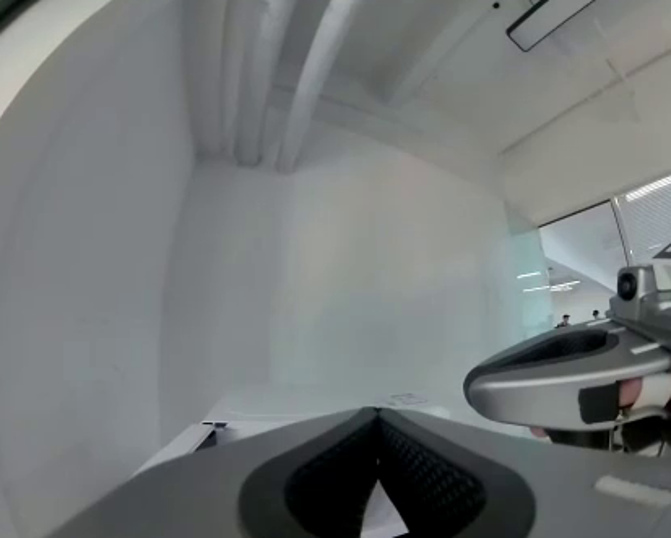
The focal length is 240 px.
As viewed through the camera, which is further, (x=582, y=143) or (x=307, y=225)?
(x=582, y=143)

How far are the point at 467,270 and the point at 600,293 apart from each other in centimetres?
432.0

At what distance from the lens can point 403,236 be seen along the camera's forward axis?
1.545 meters

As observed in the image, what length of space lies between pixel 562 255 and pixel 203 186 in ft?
14.164

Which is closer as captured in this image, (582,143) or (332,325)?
(332,325)

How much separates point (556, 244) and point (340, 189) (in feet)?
10.943

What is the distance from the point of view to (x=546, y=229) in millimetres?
2440

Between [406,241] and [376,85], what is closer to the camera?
[406,241]

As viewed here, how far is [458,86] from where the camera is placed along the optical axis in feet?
6.337

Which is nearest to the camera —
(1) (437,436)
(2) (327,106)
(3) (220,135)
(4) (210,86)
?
(1) (437,436)

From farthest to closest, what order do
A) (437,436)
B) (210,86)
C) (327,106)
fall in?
(327,106) > (210,86) > (437,436)

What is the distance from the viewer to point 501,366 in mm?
104

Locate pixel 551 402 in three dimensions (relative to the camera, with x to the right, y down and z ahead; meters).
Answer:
(0.094, 0.058, 0.073)

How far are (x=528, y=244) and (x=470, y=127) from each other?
1517mm

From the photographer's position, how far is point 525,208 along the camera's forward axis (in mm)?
2349

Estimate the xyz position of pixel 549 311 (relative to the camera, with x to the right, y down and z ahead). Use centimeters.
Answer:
(220.6, 41.1, 193.3)

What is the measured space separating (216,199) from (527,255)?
265.0 cm

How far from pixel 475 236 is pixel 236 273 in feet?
5.732

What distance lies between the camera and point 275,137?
58.63 inches

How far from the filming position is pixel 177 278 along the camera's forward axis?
1.088 metres

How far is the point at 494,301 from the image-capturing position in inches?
65.97

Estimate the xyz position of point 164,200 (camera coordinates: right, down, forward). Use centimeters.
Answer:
(-72.9, -29.5, 95.1)

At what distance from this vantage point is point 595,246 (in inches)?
99.78
